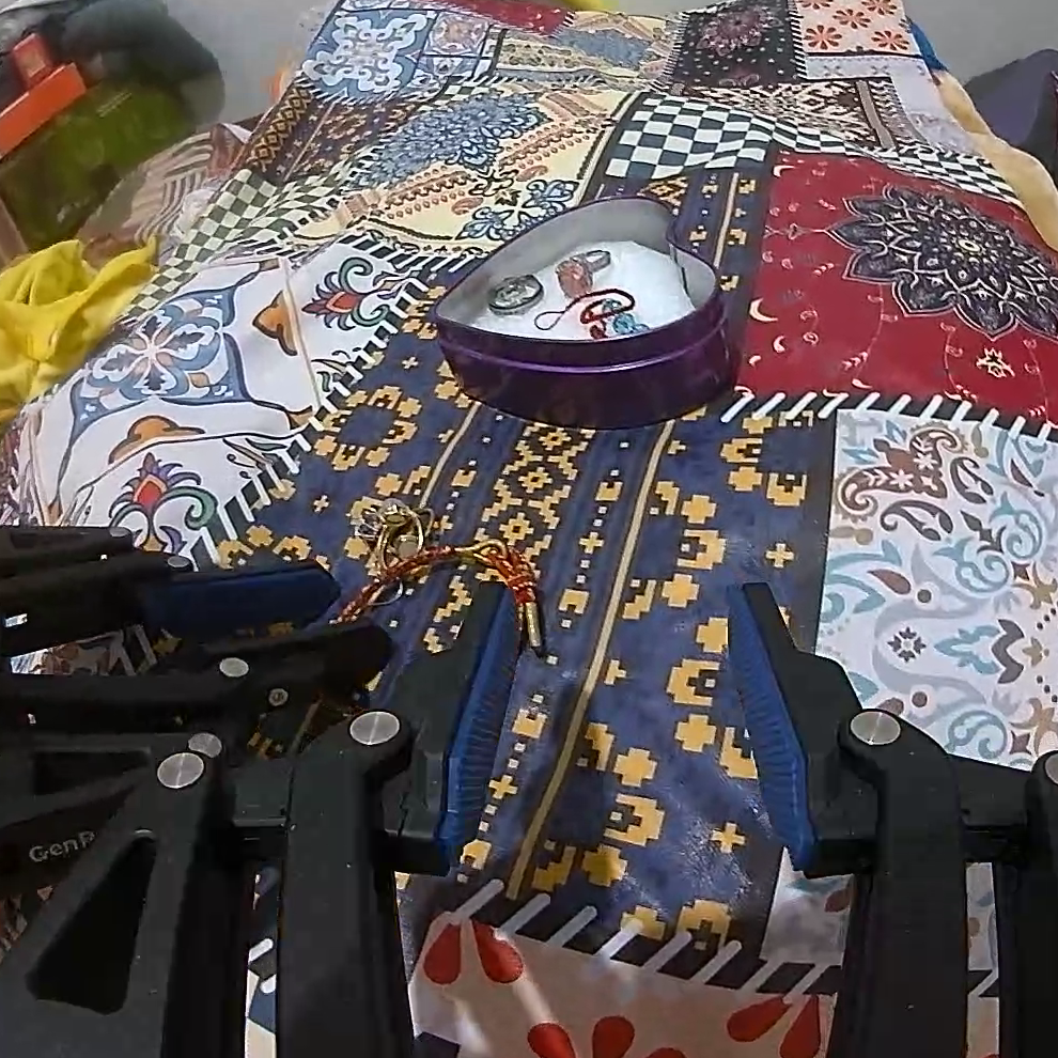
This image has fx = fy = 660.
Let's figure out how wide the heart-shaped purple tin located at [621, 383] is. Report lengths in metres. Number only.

0.097

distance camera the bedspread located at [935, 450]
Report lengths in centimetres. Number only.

17.4

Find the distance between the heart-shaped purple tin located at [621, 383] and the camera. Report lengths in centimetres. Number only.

20.0

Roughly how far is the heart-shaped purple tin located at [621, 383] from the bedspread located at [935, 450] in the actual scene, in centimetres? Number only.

9.6

